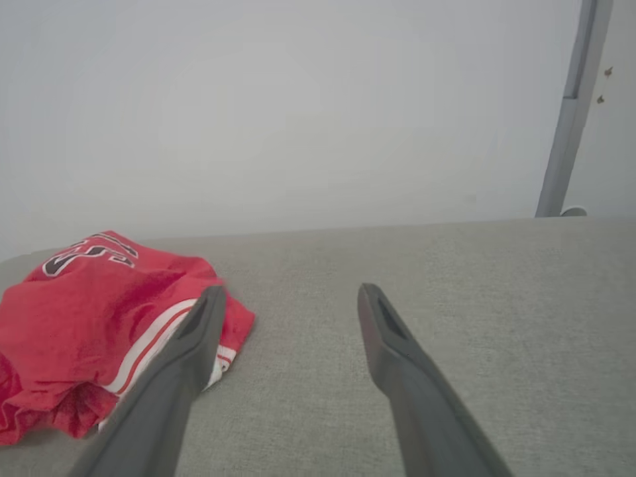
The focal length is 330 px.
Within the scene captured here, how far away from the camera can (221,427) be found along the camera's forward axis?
0.22 metres

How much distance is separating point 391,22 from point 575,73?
0.27 metres

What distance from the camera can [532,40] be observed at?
463 millimetres

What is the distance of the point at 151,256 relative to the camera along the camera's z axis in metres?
0.29

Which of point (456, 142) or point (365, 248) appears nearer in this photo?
point (365, 248)

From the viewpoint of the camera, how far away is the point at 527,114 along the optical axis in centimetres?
51.2

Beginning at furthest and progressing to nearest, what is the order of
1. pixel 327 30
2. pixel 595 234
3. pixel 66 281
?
1. pixel 327 30
2. pixel 595 234
3. pixel 66 281

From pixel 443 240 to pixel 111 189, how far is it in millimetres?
616

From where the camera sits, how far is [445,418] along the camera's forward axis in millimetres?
68

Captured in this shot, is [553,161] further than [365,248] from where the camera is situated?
Yes

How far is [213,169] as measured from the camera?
0.59 metres

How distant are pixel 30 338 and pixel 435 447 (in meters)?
0.24

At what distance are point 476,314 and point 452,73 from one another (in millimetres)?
375

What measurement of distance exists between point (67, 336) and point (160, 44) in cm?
47.6

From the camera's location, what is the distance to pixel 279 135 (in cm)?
54.9

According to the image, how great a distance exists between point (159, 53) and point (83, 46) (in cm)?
13.4

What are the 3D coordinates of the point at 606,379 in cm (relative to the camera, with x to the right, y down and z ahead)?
(18.2, 8.9, 21.7)

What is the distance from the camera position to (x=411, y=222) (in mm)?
613

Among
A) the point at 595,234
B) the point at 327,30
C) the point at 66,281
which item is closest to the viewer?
the point at 66,281

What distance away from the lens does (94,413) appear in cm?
21.2

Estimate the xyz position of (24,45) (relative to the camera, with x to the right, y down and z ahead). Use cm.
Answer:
(-49.8, -33.1, 48.9)

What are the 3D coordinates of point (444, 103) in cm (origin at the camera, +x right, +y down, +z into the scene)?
(18.9, -20.4, 51.1)

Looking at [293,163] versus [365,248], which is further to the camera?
[293,163]
